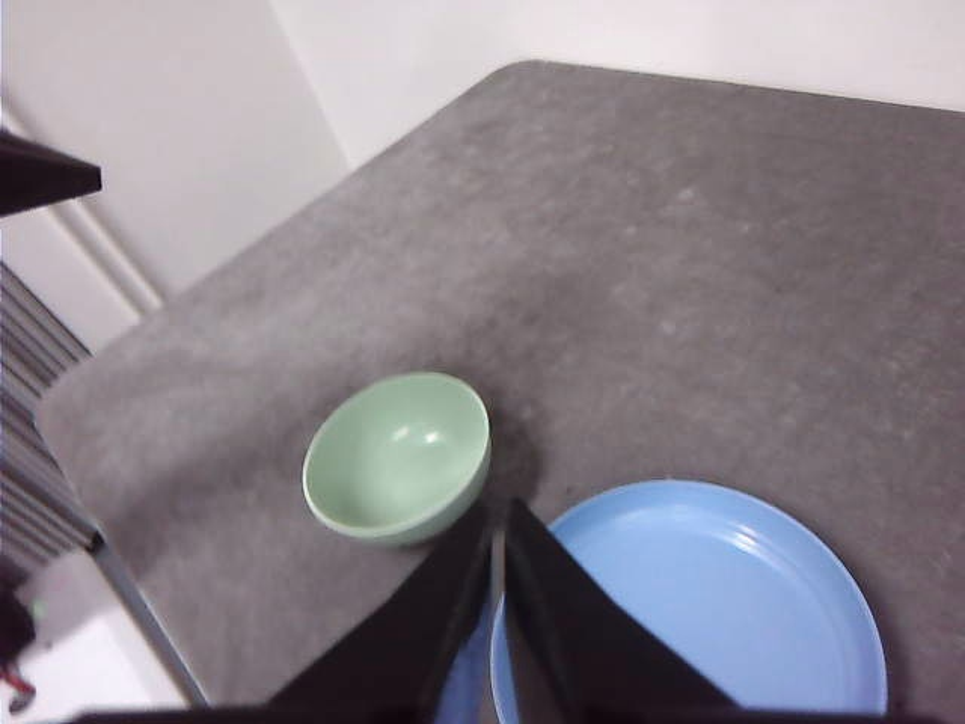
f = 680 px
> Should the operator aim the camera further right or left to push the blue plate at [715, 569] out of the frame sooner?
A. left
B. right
A
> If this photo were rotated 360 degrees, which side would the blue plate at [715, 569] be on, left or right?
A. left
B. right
B
